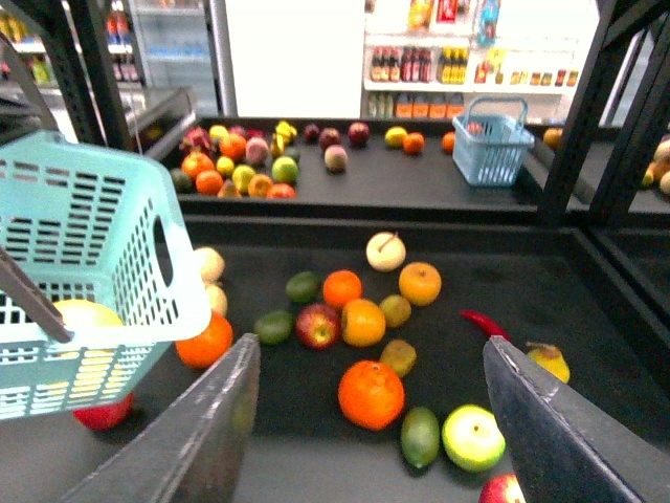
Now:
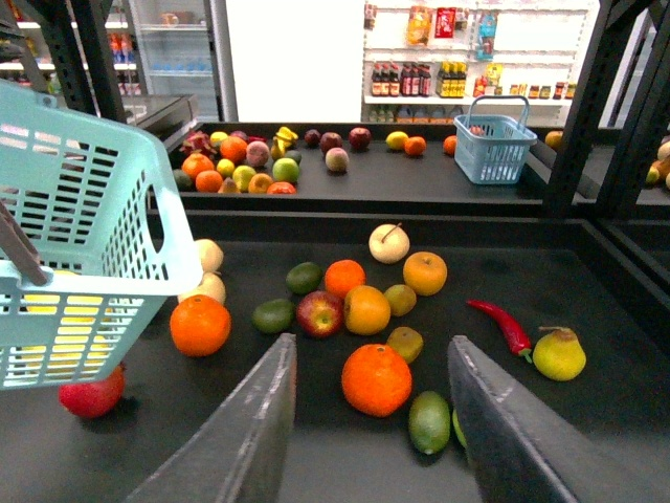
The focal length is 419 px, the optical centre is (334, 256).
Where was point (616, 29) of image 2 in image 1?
[613, 47]
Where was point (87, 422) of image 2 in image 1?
[99, 435]
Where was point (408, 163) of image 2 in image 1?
[407, 162]
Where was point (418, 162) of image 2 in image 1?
[416, 161]
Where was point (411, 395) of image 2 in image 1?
[404, 410]
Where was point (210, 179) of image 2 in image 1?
[211, 181]
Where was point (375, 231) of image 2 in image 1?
[372, 239]
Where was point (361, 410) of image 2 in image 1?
[356, 423]
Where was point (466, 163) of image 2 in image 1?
[464, 163]
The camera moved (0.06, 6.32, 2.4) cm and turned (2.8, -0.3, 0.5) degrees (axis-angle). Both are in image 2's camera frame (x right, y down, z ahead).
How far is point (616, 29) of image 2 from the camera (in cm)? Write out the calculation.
Same point in image 1: (613, 47)
Lens distortion: small
Corrected for the turn = (613, 47) rotated by (-2.8, 0.3, -0.5) degrees = (608, 69)
Parallax in y = 69 - 29 = 40 px
Pixels from centre = 69 - 256 = -187 px
Depth = (focal length * move down - pixels from centre * move ahead) / parallax = (419 * 6.32 - (-187) * 2.4) / 40 = (2648.08 - (-448.8)) / 40 = 3096.88 / 40 = 77.4 cm
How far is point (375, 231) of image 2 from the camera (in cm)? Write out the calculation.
Same point in image 1: (372, 239)
Lens distortion: small
Corrected for the turn = (372, 239) rotated by (-2.8, 0.3, -0.5) degrees = (374, 259)
Parallax in y = 259 - 231 = 28 px
Pixels from centre = 259 - 256 = 3 px
Depth = (focal length * move down - pixels from centre * move ahead) / parallax = (419 * 6.32 - 3 * 2.4) / 28 = (2648.08 - 7.2) / 28 = 2640.88 / 28 = 94.3 cm
